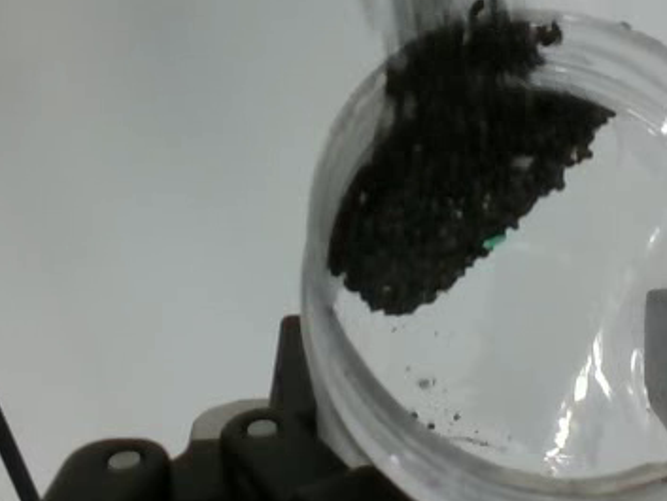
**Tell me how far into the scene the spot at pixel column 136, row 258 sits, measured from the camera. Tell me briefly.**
Roughly 111.0 cm from the viewpoint.

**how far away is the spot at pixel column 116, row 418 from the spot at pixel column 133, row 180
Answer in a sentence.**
That's roughly 24.5 cm.

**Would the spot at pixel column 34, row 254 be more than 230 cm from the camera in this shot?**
No.

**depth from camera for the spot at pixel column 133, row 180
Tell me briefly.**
Looks like 109.2 cm.

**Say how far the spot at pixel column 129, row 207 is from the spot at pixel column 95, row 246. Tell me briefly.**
Just about 5.2 cm.

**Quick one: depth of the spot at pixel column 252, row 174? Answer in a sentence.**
I'd say 109.6 cm.

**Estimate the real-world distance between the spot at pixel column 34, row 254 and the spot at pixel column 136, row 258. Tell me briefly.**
~9.8 cm

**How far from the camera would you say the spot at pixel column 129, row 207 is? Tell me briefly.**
Looks like 109.8 cm.

